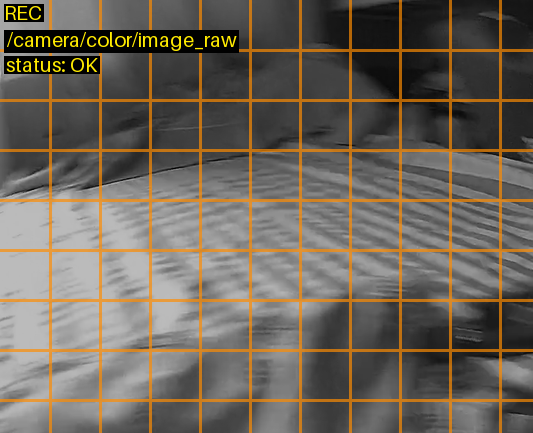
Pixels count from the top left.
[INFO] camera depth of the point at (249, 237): 56 cm
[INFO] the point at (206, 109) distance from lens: 134 cm
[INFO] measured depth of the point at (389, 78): 124 cm
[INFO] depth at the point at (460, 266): 42 cm
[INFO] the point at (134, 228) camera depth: 66 cm
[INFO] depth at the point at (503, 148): 69 cm
